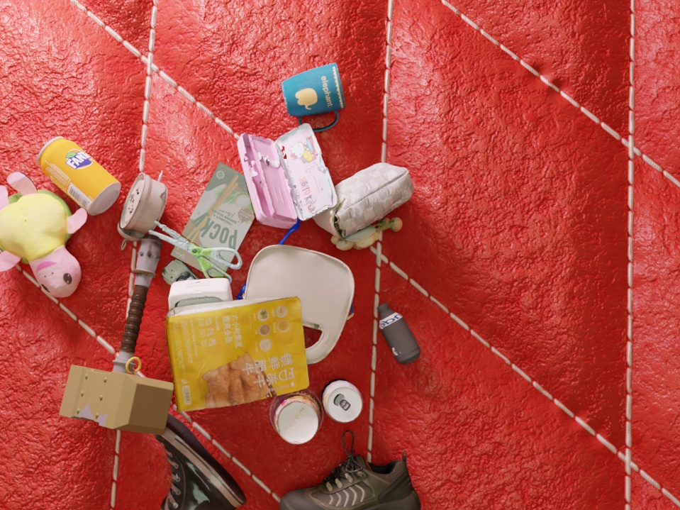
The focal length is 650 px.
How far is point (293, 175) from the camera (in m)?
1.097
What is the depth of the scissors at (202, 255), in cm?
113.2
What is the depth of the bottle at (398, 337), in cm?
114.1
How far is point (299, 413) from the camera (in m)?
1.054
